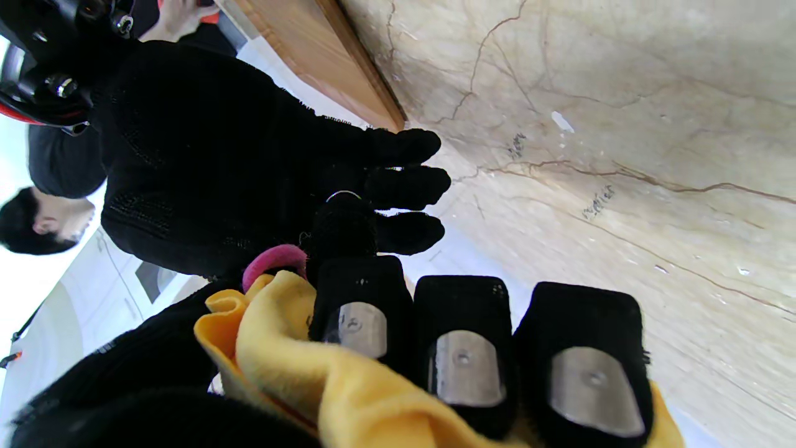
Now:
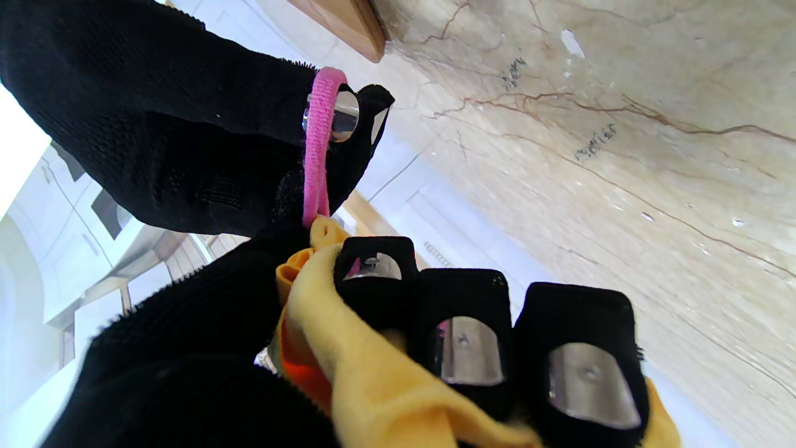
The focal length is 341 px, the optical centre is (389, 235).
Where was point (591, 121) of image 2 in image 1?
[591, 183]
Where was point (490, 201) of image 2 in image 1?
[512, 260]
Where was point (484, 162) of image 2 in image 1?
[502, 222]
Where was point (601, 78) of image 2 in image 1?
[591, 148]
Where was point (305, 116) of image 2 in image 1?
moved
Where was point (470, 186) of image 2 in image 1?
[491, 246]
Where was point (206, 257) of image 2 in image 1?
hidden
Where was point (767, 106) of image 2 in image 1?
[735, 167]
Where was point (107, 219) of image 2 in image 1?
[148, 284]
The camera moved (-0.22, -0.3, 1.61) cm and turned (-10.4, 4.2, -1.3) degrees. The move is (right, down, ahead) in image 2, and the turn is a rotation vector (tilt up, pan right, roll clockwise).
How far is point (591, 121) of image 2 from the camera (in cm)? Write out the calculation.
Match in image 1: (591, 183)
Lens distortion: small
Without the rotation = (591, 183) rotated by (10.4, -4.2, 1.3) degrees = (568, 125)
Shift in x = 568 - 591 = -23 px
Pixels from centre = 568 - 389 = 179 px
Depth = (focal length × move right - pixels from centre × move ahead) / shift = (341 × (-0.22) - 179 × 1.61) / (-23) = (-75.02 - 288.19) / (-23) = -363.21 / (-23) = 15.8 cm
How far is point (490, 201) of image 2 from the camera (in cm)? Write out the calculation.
Match in image 1: (512, 260)
Lens distortion: small
Without the rotation = (512, 260) rotated by (10.4, -4.2, 1.3) degrees = (485, 200)
Shift in x = 485 - 490 = -5 px, too small to triangulate
Estimated depth ≈ 42.7 cm
